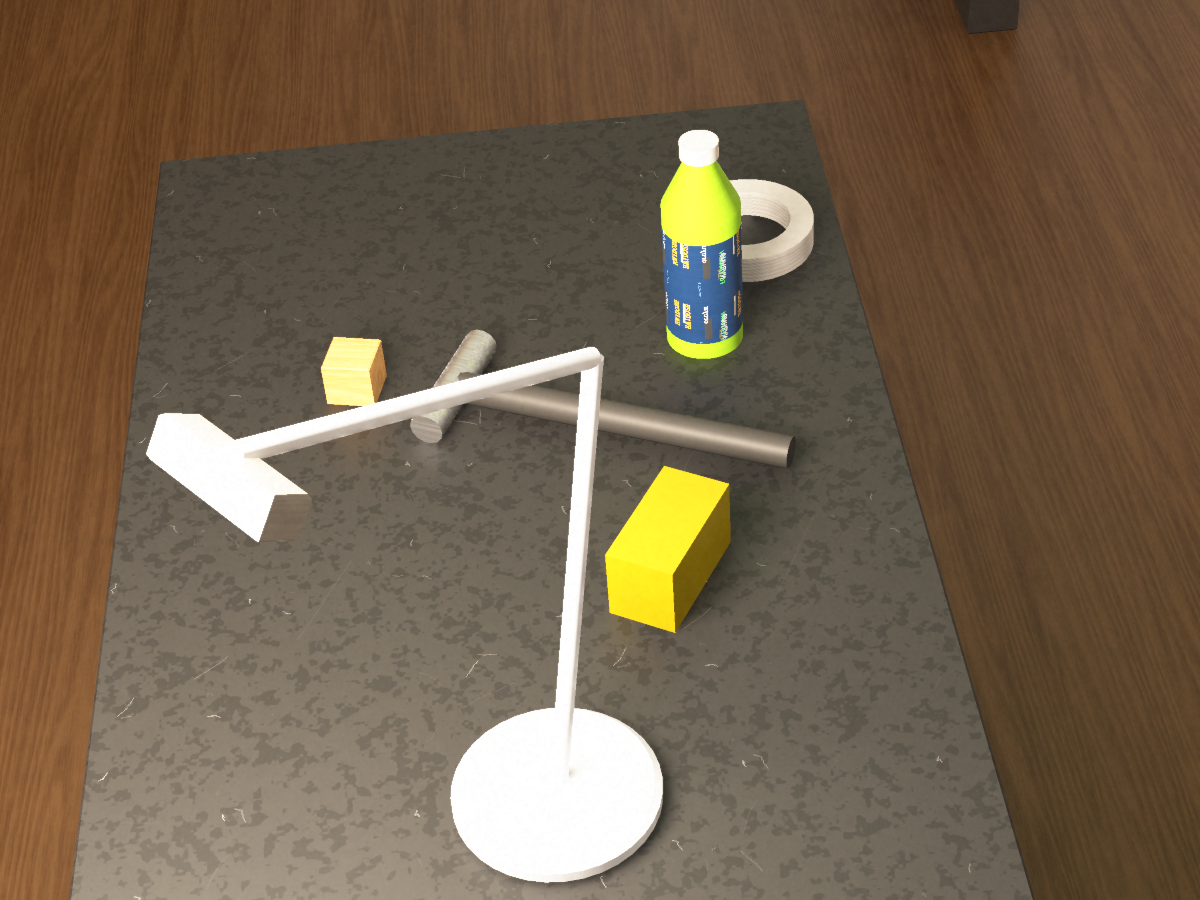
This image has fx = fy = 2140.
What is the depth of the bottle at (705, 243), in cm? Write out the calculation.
Real span ≈ 6.1 cm
Edges: (662, 245), (741, 243)
Span in pixels = √((741 − 662)² + (245 − 243)²) = 79 px
Depth = focal length × real span ÷ span in pixels = 2140 × 6.1 ÷ 79 = 165.2 cm
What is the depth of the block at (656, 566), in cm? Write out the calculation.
Real span ≈ 11.4 cm
Edges: (626, 617), (709, 479)
Span in pixels = √((709 − 626)² + (617 − 479)²) = 161 px
Depth = focal length × real span ÷ span in pixels = 2140 × 11.4 ÷ 161 = 151.5 cm
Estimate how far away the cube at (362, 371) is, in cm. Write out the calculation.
Real span ≈ 5.1 cm
Edges: (321, 370), (385, 373)
Span in pixels = √((385 − 321)² + (373 − 370)²) = 64 px
Depth = focal length × real span ÷ span in pixels = 2140 × 5.1 ÷ 64 = 170.5 cm
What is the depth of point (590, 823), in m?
1.343
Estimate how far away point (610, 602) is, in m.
1.495
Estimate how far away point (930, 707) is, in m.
1.421
